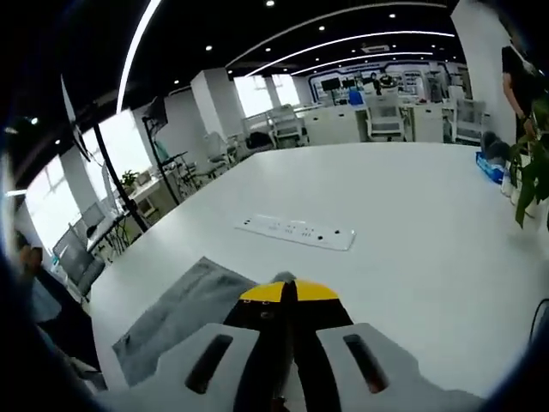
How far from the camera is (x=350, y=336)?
0.169 feet

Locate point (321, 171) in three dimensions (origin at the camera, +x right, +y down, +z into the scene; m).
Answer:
(0.125, -0.099, 0.602)

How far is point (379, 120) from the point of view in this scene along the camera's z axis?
1.963 metres

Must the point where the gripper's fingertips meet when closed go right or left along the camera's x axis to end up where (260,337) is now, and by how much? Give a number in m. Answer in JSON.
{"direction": "left", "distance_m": 0.020}

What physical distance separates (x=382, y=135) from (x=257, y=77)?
5.207 metres

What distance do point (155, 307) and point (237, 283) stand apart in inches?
8.19

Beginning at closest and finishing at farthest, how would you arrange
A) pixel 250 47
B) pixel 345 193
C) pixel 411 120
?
pixel 345 193, pixel 411 120, pixel 250 47

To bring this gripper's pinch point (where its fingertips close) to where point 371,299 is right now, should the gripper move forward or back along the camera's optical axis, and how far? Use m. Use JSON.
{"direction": "forward", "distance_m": 0.072}

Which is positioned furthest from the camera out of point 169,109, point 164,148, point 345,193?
point 169,109

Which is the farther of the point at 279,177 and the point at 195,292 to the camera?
the point at 279,177

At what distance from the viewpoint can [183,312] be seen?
25.2cm

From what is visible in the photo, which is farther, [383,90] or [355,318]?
[383,90]

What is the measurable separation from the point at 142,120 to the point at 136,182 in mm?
1469

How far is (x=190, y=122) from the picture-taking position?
4253mm

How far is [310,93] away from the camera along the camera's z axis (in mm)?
6444

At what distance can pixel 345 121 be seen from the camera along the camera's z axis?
87.46 inches

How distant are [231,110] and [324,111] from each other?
2.859m

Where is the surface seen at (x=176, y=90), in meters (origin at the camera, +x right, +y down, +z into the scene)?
(-3.054, -3.119, 3.805)

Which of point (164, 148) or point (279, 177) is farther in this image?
point (164, 148)

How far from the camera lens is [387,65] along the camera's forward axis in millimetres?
4432

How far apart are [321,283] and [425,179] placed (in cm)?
39.1

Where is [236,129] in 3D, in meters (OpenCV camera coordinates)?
(-1.222, -1.830, 4.319)

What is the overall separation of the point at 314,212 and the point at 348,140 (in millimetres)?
2259

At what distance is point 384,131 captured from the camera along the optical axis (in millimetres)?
1975

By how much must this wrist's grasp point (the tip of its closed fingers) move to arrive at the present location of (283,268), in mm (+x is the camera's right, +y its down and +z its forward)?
(-12, 61, 172)

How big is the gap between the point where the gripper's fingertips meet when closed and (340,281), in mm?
151

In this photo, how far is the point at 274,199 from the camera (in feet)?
1.717
